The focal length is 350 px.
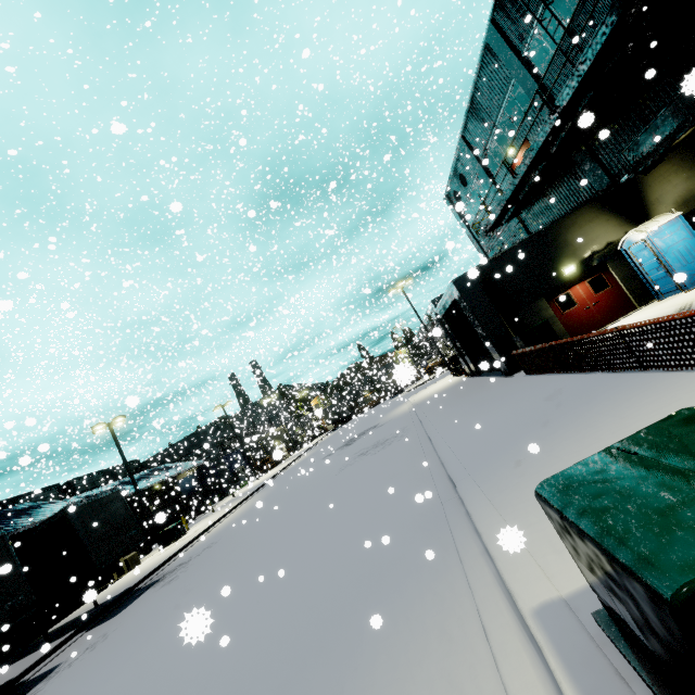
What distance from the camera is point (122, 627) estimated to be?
36.3 feet

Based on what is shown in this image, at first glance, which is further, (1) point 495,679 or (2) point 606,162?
(2) point 606,162

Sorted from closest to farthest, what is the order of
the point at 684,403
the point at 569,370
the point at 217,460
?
the point at 684,403 < the point at 569,370 < the point at 217,460

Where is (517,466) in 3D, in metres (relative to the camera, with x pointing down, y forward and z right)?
(2.02, 5.90, 2.88)

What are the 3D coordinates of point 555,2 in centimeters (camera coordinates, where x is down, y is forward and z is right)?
(-1349, 1359, 814)

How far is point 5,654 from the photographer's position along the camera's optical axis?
2139cm

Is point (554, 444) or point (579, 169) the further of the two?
point (579, 169)

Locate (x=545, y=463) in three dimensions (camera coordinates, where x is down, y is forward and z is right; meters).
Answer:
(1.82, 5.46, 3.11)

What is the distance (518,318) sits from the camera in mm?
15398

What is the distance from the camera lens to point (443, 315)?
72.6 feet

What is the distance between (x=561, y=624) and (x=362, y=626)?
2.78 metres

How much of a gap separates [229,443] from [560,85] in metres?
55.4

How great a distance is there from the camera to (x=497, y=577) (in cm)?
387

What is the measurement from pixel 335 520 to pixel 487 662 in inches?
278

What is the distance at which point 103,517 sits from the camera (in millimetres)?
14859

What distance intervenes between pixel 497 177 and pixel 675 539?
86.9 feet

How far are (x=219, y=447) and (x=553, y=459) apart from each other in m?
53.2

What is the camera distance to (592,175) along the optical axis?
15.9m

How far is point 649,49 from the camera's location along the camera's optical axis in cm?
1126

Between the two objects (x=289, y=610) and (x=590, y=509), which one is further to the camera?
(x=289, y=610)

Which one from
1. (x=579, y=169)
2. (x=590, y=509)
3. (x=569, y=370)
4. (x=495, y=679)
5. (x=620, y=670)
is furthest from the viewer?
(x=579, y=169)

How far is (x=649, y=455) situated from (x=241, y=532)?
16863 millimetres

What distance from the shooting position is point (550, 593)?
9.83 feet
